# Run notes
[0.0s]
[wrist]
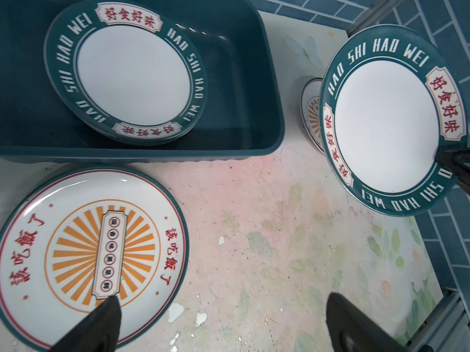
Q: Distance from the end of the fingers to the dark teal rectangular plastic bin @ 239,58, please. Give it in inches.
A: Around 14.9 in
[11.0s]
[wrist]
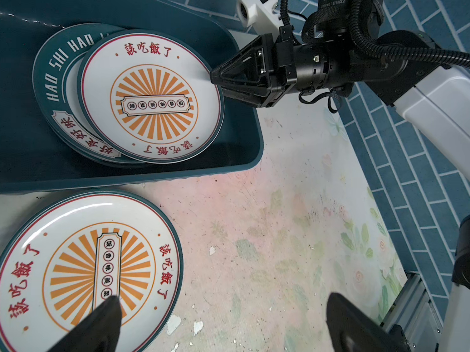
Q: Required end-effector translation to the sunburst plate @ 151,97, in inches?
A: Left: 3.8 in, up: 2.2 in, forward: 9.8 in
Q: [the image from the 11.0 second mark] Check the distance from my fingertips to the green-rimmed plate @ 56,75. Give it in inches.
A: Around 11.6 in
